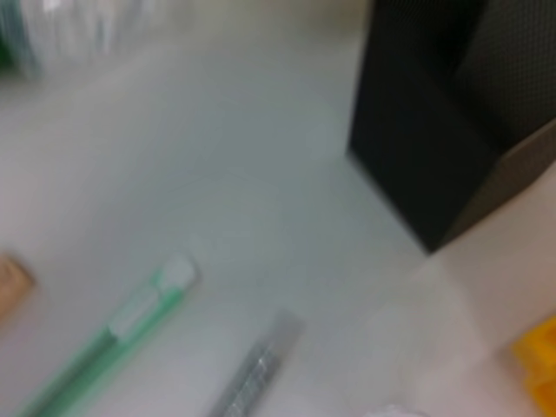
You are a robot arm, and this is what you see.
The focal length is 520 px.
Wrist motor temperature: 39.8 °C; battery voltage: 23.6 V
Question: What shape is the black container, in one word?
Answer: Rectangular

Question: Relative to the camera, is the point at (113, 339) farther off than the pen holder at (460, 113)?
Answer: Yes.

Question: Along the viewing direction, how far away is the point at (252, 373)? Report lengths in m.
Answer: 0.245 m.

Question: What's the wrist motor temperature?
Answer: 39.8 °C

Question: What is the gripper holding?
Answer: Nothing visible

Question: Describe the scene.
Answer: A blurry view shows a pale tabletop with a black, open box-like container at the upper right. A green pen-like item and a grey one lie near the bottom, with a yellow object at the right edge and a tan one at the left. Something clear and shiny is at the top left.

